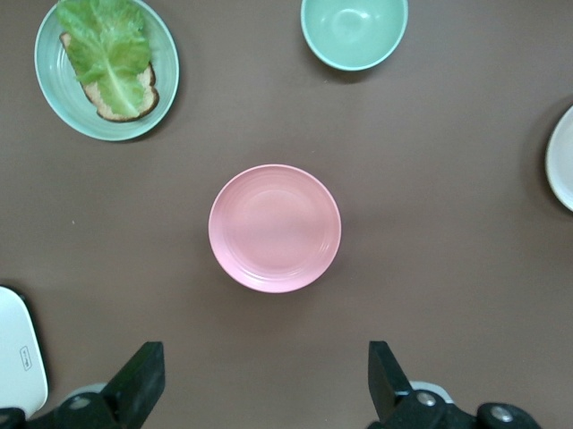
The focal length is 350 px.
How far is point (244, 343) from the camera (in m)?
0.581
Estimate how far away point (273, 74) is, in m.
0.502
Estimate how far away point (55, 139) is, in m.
0.523
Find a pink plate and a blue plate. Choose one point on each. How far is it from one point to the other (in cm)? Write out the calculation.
Pink plate: at (275, 228), depth ≈ 54.2 cm
Blue plate: at (63, 91), depth ≈ 50.5 cm
Difference in the image plane ≈ 37.1 cm
Depth difference = 54.2 - 50.5 = 3.7 cm
Distance = √(difference in the image plane² + depth difference²) = √(37.1² + 3.7²) = 37.3 cm
